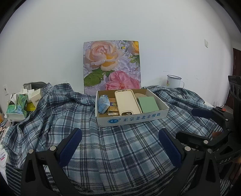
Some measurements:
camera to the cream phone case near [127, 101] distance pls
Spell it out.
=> Thirty-three centimetres
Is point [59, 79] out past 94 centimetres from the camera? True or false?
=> False
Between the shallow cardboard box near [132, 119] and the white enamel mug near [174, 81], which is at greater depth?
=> The white enamel mug
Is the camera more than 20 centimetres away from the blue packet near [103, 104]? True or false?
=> True
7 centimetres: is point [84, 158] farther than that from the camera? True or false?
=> True
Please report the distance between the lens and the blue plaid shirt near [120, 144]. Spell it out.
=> Twenty-one centimetres
